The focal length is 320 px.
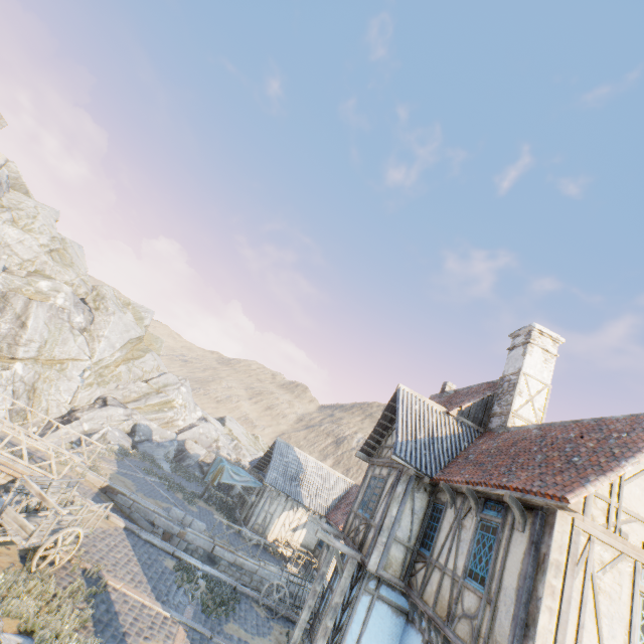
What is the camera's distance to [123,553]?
11.5m

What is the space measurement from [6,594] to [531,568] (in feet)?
37.0

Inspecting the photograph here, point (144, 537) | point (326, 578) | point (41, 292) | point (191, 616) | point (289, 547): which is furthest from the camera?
point (41, 292)

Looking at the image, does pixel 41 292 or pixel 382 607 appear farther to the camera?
pixel 41 292

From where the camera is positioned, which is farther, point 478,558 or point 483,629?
point 478,558

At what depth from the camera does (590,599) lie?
556 centimetres

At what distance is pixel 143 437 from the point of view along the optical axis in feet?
97.1

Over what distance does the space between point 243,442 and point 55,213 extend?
35.8 m

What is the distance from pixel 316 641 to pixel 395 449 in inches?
221

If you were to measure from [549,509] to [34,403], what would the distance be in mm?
35928

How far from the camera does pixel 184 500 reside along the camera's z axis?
21484 millimetres

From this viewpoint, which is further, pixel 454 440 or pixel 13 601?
pixel 454 440

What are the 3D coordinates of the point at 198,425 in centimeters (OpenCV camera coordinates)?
(-1395, 1167, 3644)

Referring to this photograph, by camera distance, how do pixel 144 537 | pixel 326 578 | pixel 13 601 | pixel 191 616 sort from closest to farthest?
pixel 13 601 → pixel 191 616 → pixel 144 537 → pixel 326 578

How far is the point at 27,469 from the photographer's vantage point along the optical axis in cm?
1323

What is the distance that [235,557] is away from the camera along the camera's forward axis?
1727cm

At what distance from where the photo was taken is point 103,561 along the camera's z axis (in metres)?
10.5

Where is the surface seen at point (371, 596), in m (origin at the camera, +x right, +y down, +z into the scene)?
(1.45, 8.00, 9.40)

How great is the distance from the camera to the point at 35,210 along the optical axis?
31.9 m

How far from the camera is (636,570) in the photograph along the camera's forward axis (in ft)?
19.0

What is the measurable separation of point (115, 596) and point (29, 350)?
2701 centimetres

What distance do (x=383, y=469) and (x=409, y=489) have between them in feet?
6.55

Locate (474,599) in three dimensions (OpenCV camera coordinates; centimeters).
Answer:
(315, 572, 665)
